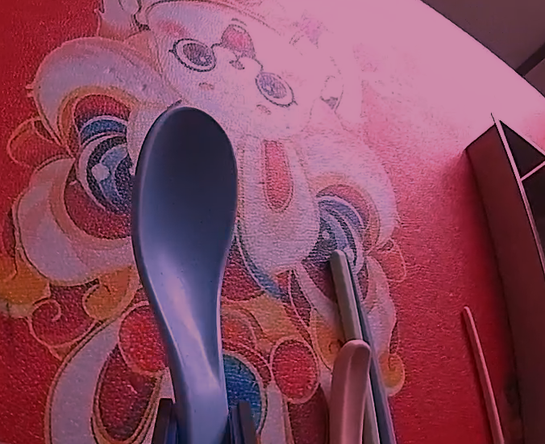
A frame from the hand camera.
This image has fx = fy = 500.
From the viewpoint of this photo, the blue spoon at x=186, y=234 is fourteen centimetres away.
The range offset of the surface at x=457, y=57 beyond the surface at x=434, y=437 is thirty centimetres.
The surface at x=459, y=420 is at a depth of twenty-four centimetres.
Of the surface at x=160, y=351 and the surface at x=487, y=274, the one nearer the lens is the surface at x=160, y=351.
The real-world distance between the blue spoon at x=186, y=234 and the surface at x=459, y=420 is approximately twenty centimetres.
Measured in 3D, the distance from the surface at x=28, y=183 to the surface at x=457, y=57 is fifty centimetres.
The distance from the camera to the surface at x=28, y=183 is eighteen centimetres.
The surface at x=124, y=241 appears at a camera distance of nineteen centimetres.
